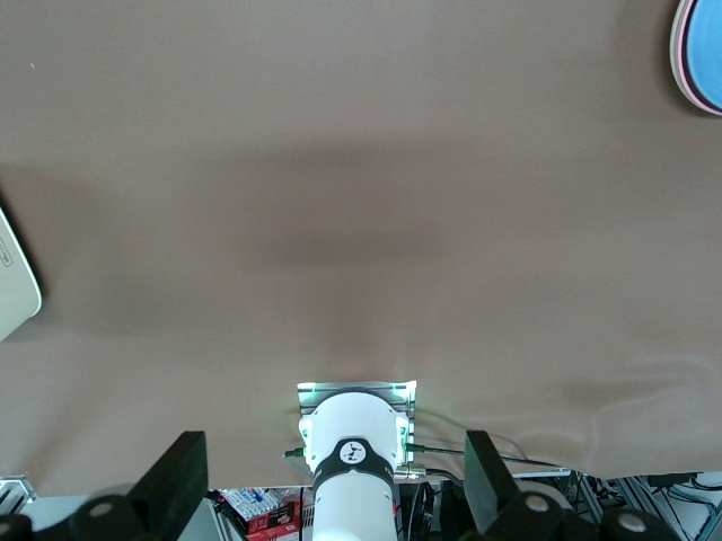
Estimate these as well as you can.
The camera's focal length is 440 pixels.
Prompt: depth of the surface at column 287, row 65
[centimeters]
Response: The surface at column 287, row 65 sits about 48.0 cm away.

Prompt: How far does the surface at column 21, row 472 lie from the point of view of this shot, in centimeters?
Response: About 79.4 cm.

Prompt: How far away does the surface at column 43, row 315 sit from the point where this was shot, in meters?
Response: The depth is 0.629 m.

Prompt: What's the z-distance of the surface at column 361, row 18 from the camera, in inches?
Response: 18.1 in.

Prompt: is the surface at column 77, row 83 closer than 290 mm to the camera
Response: No

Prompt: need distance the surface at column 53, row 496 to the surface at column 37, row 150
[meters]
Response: Approximately 0.686 m.

